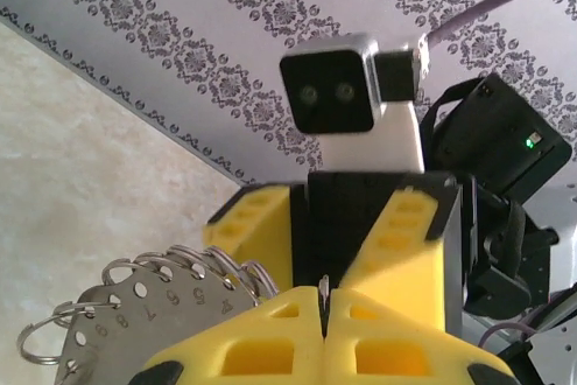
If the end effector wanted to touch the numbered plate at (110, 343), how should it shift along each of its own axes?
left: 56 mm, down: 27 mm and forward: 15 mm
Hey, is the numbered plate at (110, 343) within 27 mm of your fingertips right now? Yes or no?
no
